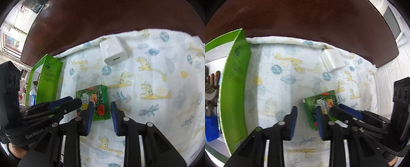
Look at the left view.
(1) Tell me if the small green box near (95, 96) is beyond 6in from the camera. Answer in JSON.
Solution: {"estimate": false}
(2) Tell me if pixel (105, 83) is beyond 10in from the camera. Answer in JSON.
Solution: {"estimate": false}
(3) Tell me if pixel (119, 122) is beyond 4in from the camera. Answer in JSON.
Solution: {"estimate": false}
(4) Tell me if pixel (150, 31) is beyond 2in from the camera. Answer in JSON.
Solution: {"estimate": true}
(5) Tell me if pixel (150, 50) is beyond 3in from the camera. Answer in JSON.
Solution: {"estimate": true}
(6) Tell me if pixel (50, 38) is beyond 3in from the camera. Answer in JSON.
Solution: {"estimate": true}
